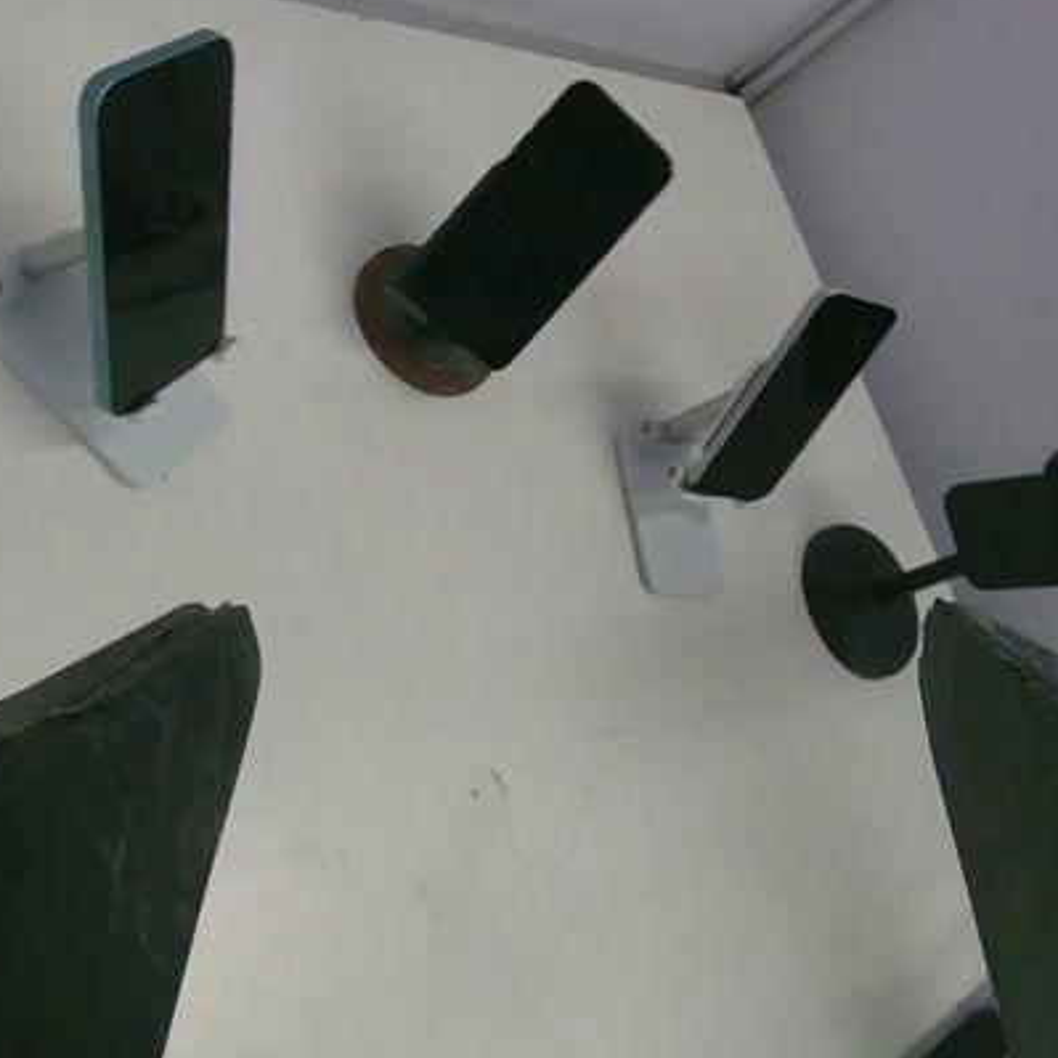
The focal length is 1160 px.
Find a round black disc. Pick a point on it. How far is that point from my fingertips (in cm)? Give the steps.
Where the fingertips would meet: at (577, 601), depth: about 14.9 cm
Round black disc: at (868, 629), depth: about 79.7 cm
Ahead = object depth - fingertip depth = 79.7 - 14.9 = 64.8 cm
Right of the fingertips: about 19.4 cm
Down from the fingertips: about 10.0 cm
Total distance = sqrt(ahead^2 + right^2 + down^2) = sqrt(64.8^2 + 19.4^2 + 10.0^2) = 68.4 cm
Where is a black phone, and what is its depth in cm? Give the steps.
Pixel: (555, 205)
Edges: (438, 335), (631, 120)
Span in the image = sqrt((631 - 438)^2 + (335 - 120)^2) = 289 px
Physical span: about 14.5 cm
Depth = focal length * physical span / span in the image = 1160 * 14.5 / 289 = 58.2 cm
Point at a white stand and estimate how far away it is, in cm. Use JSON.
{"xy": [25, 306], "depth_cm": 49.2}
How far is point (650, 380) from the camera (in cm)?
76.1
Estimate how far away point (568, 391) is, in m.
0.70
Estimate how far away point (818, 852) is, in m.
0.69
